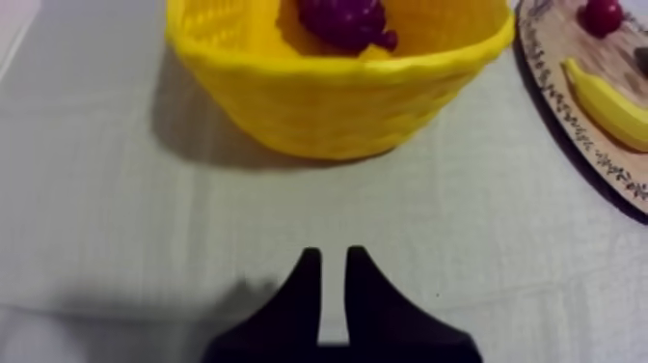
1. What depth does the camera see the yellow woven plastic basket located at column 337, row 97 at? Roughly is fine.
roughly 172 millimeters
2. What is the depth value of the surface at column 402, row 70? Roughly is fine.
roughly 159 millimeters
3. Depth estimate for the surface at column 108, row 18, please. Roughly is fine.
roughly 317 millimeters
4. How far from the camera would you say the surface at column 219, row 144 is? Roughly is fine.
roughly 264 millimeters
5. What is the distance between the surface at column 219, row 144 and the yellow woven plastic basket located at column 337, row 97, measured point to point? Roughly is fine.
roughly 124 millimeters
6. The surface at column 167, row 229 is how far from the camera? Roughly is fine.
roughly 238 millimeters
